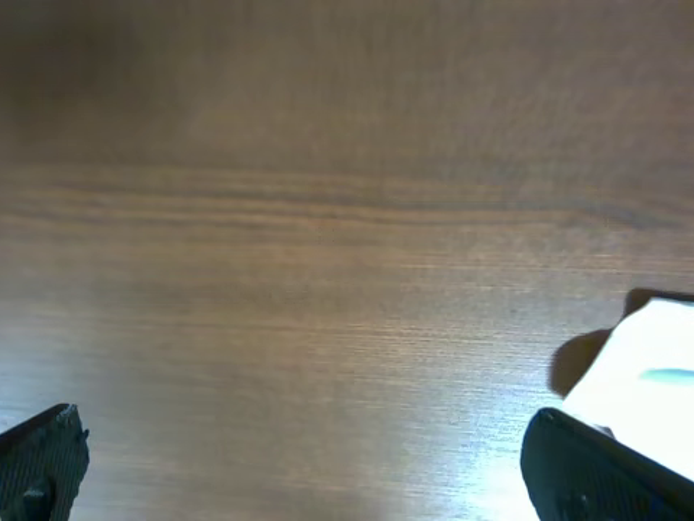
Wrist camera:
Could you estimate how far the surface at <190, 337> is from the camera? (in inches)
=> Somewhere near 12.4 inches.
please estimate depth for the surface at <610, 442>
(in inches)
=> About 3.2 inches.
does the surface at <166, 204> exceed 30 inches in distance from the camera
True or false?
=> False
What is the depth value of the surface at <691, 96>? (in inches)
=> Depth: 11.9 inches.
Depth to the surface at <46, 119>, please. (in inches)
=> Around 12.3 inches.
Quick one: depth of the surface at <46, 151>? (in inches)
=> It's about 12.3 inches away.
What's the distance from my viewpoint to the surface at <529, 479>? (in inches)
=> That's 3.9 inches.
